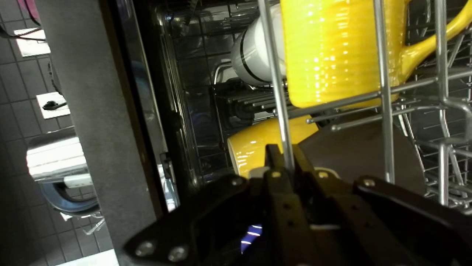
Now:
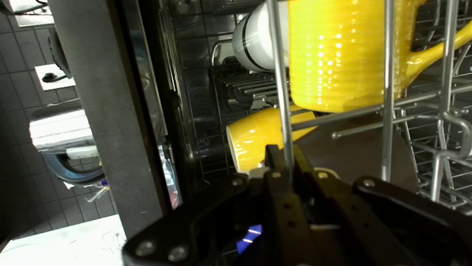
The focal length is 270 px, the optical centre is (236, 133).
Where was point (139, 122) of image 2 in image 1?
[135, 134]
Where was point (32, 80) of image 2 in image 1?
[33, 109]
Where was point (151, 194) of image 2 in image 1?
[149, 217]
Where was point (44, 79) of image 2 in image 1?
[45, 107]
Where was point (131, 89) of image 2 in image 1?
[126, 98]
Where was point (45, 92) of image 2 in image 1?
[46, 120]
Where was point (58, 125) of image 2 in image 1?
[56, 152]
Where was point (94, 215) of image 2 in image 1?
[93, 249]
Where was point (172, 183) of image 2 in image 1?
[173, 205]
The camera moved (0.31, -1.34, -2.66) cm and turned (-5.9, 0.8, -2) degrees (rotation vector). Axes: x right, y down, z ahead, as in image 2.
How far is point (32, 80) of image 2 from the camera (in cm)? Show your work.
Match in image 1: (33, 109)
Lens distortion: small
With the camera's turn undone = (33, 109) rotated by (5.9, -0.8, 2) degrees = (25, 73)
Disparity in x = 25 - 32 = -7 px, too small to triangulate
Depth ≈ 69.5 cm
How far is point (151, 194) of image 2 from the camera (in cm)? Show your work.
Match in image 1: (149, 217)
Lens distortion: small
With the camera's turn undone = (149, 217) rotated by (5.9, -0.8, 2) degrees = (145, 185)
Disparity in y = 185 - 194 = -9 px, too small to triangulate
Depth ≈ 25.4 cm
